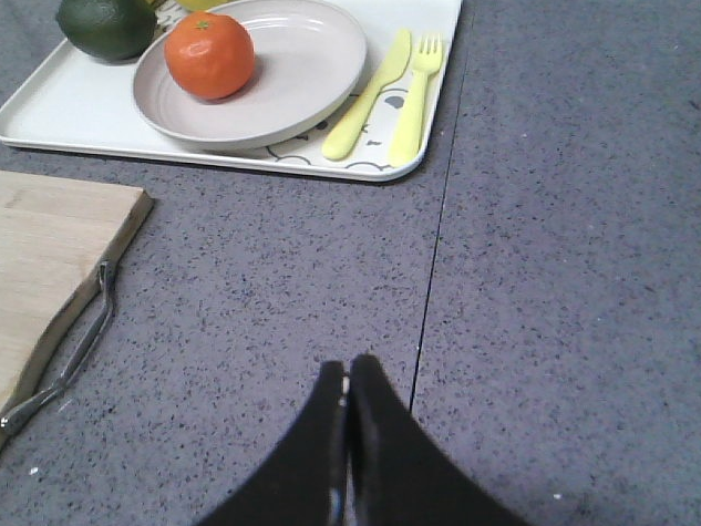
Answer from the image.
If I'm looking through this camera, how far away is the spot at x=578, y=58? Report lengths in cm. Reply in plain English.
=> The range from the camera to the spot at x=578, y=58 is 45.6 centimeters.
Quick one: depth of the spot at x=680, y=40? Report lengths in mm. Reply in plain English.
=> The distance from the camera to the spot at x=680, y=40 is 455 millimeters.
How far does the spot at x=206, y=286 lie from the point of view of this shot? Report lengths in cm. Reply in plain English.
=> From where the picture was taken, the spot at x=206, y=286 is about 35.5 centimeters away.
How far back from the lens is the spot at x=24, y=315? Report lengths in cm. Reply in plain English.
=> The spot at x=24, y=315 sits 33.7 centimeters from the camera.
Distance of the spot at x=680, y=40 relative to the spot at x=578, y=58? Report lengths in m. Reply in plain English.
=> A string stretched from the spot at x=578, y=58 to the spot at x=680, y=40 would measure 0.086 meters.
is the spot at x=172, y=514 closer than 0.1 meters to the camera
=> No.
